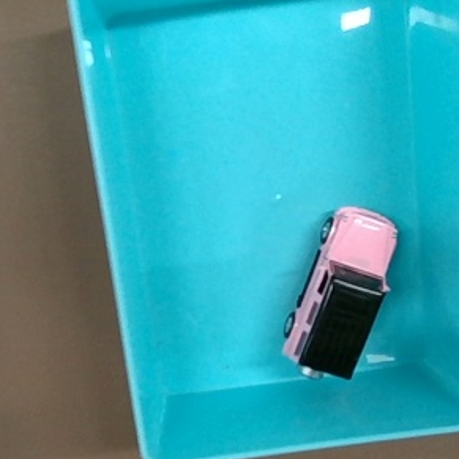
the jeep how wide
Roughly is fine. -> ~2 inches
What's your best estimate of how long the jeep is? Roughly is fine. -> ~5 inches
